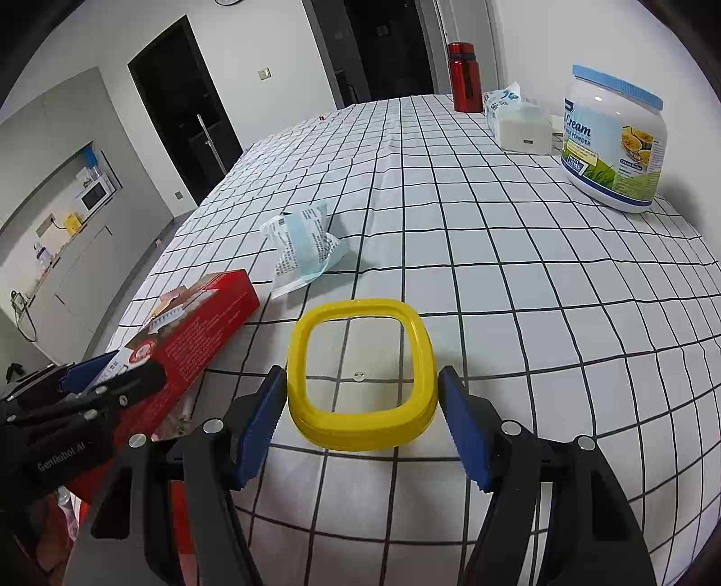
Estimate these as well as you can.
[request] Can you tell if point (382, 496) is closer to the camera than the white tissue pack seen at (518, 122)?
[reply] Yes
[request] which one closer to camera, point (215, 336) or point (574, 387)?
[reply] Point (574, 387)
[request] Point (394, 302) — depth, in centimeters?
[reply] About 12.8 centimeters
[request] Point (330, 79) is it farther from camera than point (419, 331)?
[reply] Yes
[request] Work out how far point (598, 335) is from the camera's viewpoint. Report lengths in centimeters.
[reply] About 13.5 centimeters
